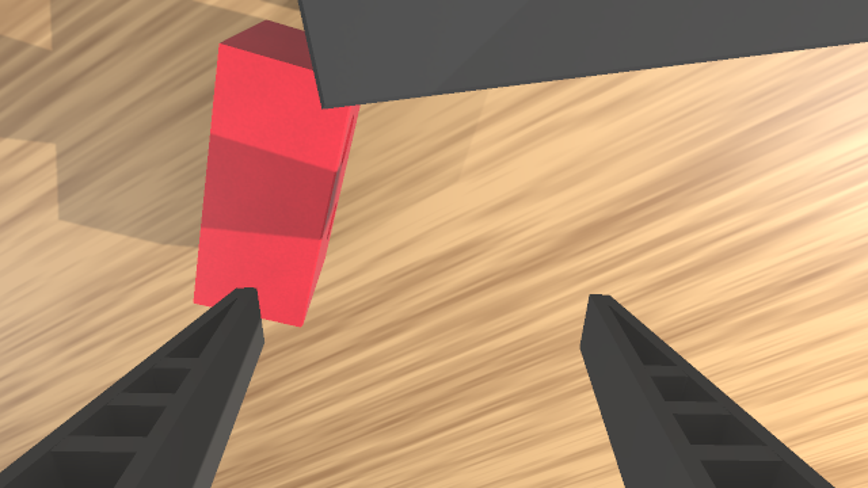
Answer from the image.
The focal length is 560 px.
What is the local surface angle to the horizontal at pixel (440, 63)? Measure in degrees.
Approximately 0°
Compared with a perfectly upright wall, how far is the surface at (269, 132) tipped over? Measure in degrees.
Approximately 90°
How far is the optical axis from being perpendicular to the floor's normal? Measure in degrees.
Approximately 61°
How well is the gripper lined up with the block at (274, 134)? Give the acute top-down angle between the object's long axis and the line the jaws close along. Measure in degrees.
Approximately 75°
